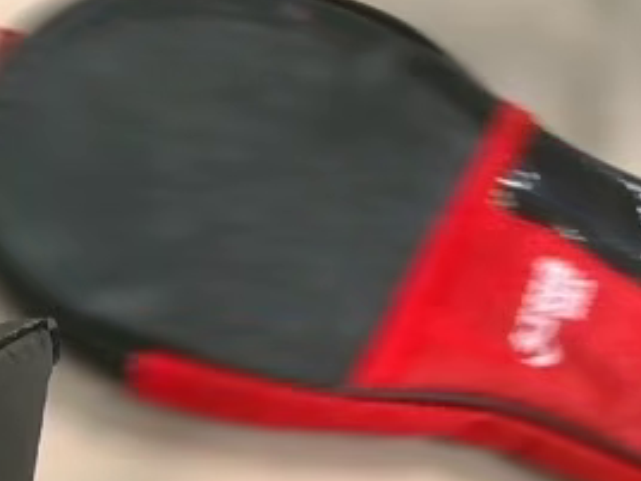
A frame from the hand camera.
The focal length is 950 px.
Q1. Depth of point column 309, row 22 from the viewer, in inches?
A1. 12.5 in from the camera.

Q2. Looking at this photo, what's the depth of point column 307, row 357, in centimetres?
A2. Point column 307, row 357 sits about 23.8 cm away.

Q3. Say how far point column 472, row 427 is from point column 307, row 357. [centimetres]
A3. I get 4.5 cm.

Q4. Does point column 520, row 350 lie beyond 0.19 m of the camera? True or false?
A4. True.

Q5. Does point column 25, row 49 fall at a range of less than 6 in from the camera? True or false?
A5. False.

